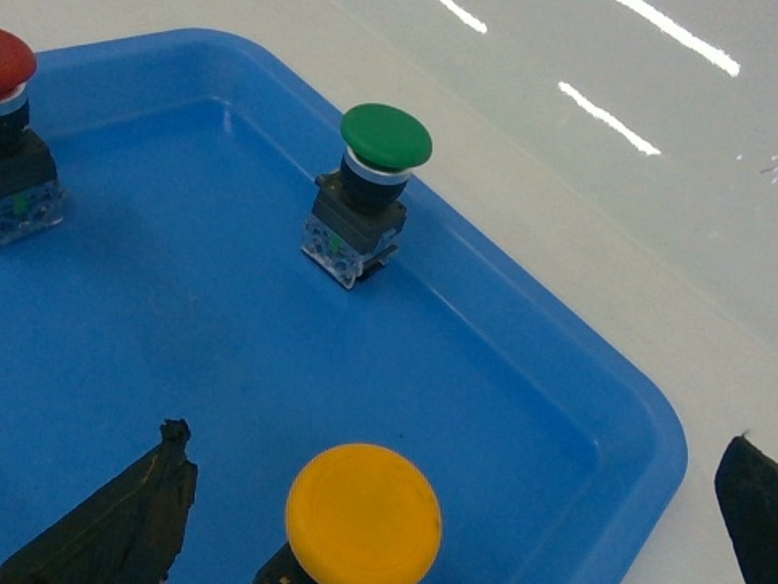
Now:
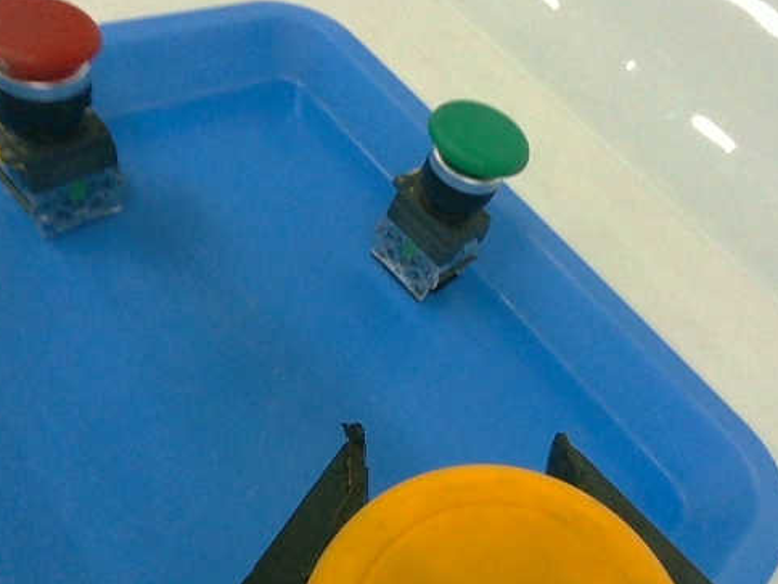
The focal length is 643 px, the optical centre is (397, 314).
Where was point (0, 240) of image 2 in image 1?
out of view
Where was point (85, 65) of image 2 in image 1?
[22, 85]
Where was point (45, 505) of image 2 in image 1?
[5, 486]
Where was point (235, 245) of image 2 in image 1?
[173, 248]
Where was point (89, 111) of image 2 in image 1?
[27, 129]
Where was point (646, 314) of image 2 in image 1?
[560, 292]
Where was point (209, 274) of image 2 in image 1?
[150, 275]
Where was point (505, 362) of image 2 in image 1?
[430, 340]
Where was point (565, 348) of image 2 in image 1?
[484, 323]
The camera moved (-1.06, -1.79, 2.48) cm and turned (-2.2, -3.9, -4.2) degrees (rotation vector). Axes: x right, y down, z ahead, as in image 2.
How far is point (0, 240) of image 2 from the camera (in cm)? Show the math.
In image 1: out of view, so can't triangulate
Depth ~ 23.0 cm
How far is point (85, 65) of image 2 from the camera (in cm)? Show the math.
In image 1: (22, 85)
Lens distortion: small
With the camera's turn undone = (22, 85) rotated by (2.2, 3.9, 4.2) degrees = (91, 41)
Parallax in y = 41 - 65 = -24 px
Pixels from centre = 41 - 314 = -273 px
Depth = (focal length * move down - pixels from centre * move ahead) / parallax = (643 * (-1.79) - (-273) * 2.48) / (-24) = (-1150.97 - (-677.04)) / (-24) = -473.93 / (-24) = 19.7 cm
